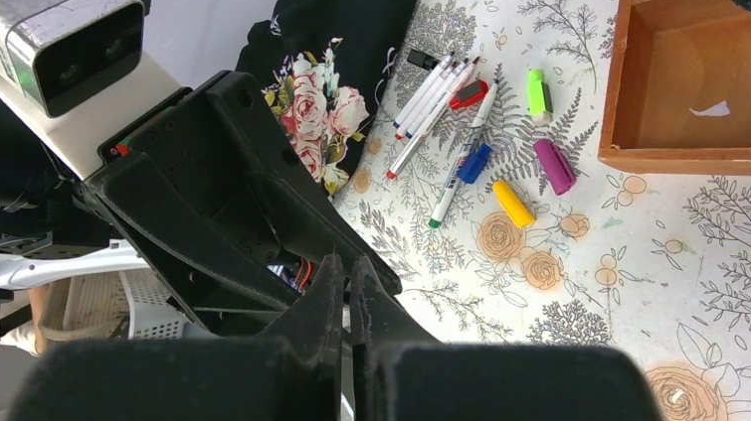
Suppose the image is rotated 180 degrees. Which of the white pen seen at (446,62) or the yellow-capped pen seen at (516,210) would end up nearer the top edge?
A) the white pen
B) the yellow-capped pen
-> B
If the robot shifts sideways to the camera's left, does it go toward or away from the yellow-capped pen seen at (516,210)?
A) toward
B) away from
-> B
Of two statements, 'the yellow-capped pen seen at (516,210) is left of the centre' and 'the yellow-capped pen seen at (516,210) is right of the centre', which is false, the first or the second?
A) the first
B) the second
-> A
